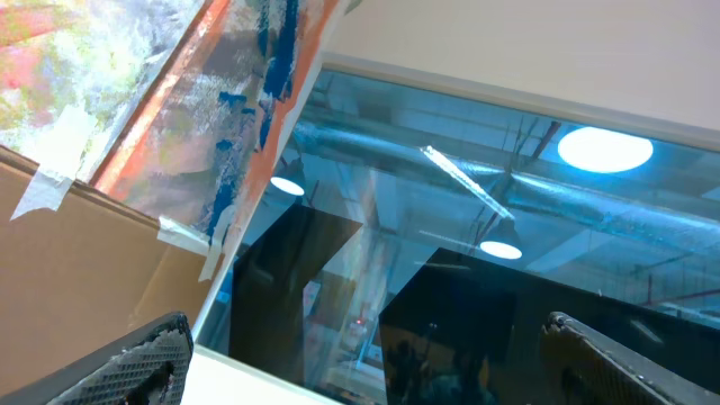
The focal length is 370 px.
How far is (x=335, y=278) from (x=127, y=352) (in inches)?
35.03

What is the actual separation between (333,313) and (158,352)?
2.849 ft

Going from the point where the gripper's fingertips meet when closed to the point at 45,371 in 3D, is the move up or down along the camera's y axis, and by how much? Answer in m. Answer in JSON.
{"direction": "down", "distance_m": 0.218}

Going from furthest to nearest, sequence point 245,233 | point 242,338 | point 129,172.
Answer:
point 245,233
point 242,338
point 129,172

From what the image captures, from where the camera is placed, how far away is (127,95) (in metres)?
0.564

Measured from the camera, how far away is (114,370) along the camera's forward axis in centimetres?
6.8

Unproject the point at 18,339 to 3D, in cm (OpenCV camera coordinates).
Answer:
(-46.6, 18.5, 49.1)

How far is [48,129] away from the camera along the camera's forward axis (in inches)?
18.47

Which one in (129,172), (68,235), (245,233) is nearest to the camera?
(68,235)

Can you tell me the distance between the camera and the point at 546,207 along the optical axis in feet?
3.189

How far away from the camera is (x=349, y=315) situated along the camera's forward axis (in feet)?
2.979

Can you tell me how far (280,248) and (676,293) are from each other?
0.988 meters

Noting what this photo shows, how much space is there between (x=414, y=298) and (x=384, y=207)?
0.255 meters

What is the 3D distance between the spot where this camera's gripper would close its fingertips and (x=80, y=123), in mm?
587

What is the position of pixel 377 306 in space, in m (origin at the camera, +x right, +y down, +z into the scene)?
(0.038, 0.257, 0.910)

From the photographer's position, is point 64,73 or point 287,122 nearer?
point 64,73

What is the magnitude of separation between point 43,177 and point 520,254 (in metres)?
0.953

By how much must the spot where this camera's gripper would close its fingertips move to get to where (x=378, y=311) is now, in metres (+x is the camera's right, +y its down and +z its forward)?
(0.041, 0.234, 0.811)

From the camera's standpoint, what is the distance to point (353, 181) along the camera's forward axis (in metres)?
1.040

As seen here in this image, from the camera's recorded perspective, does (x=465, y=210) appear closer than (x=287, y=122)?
Yes

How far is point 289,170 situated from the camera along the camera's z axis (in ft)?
3.493

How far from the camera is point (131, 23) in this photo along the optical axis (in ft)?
1.764

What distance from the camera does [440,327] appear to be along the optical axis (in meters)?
0.878

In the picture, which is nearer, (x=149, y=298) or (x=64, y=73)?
(x=64, y=73)

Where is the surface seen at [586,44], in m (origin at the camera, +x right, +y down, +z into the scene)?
(0.638, -0.451, 1.028)

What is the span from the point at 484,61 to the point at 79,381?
46.62 inches

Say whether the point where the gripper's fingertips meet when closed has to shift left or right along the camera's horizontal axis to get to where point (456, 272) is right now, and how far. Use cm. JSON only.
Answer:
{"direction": "right", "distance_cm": 23.8}
